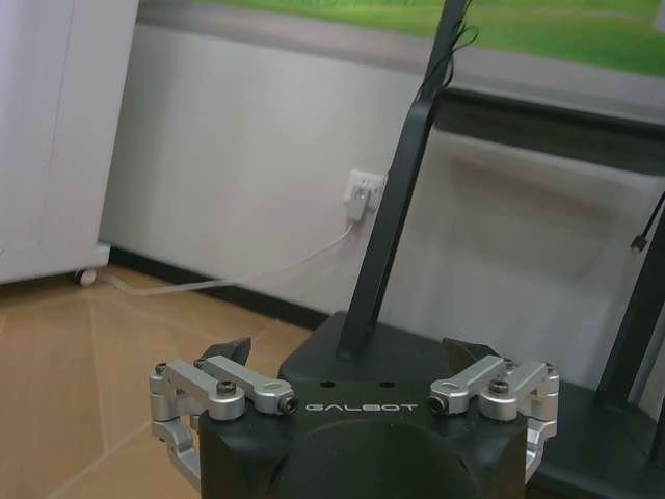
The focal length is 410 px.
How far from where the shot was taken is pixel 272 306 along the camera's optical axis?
3.603ft

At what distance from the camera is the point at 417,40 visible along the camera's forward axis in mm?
958

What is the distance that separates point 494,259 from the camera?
0.971m

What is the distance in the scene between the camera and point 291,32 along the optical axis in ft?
3.350

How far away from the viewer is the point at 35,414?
0.524 m

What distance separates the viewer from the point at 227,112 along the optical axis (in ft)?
3.544

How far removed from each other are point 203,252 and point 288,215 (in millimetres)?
271

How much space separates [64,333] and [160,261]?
43.7 centimetres

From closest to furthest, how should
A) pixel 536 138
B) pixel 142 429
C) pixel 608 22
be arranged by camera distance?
pixel 142 429 < pixel 536 138 < pixel 608 22

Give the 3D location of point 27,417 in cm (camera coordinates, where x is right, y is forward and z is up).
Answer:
(-38.4, 51.7, -21.1)

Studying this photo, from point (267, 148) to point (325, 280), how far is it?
14.88 inches

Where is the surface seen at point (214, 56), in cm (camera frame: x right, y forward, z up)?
(-29.8, 107.2, 51.9)

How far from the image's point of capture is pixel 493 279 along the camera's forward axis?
3.202ft

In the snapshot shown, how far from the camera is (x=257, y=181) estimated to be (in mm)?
1081

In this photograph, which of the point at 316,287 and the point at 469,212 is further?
the point at 316,287

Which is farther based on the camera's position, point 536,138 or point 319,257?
point 319,257

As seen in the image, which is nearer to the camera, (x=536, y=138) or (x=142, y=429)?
(x=142, y=429)

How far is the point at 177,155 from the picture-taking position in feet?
3.690

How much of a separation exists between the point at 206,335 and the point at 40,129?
19.96 inches

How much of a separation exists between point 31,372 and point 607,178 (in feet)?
3.809

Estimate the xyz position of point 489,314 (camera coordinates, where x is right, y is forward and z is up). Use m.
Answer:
(0.395, 0.985, -0.151)

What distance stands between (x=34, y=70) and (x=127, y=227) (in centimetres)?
54.8

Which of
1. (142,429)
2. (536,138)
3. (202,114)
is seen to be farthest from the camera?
(202,114)
